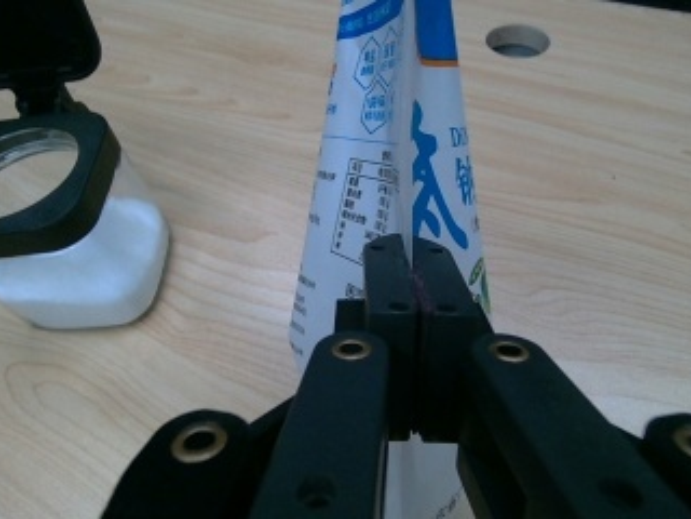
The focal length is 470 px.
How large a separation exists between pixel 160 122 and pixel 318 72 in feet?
0.407

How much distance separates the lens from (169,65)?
1.290ft

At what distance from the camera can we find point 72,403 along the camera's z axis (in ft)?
0.740

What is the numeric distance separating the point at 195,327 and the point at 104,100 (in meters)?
0.233

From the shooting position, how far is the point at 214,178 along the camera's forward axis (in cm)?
30.8

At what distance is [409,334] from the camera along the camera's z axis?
79 mm

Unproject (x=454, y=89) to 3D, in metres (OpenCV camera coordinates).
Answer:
(0.028, -0.044, 0.119)

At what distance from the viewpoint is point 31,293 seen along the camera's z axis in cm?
21.9

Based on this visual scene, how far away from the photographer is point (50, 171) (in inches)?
9.35

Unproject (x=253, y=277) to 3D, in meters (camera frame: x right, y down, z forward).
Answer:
(-0.049, 0.010, 0.258)

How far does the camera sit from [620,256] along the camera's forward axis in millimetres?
241

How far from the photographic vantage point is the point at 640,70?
0.330 m

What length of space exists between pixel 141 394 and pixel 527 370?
205 mm

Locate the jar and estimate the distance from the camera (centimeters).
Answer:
(46,232), 18.4 centimeters

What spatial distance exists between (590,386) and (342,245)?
14.0cm

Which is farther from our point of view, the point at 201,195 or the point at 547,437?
the point at 201,195

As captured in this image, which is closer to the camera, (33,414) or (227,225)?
(33,414)

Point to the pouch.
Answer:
(398, 139)

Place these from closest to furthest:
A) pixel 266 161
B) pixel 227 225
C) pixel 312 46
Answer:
pixel 227 225
pixel 266 161
pixel 312 46
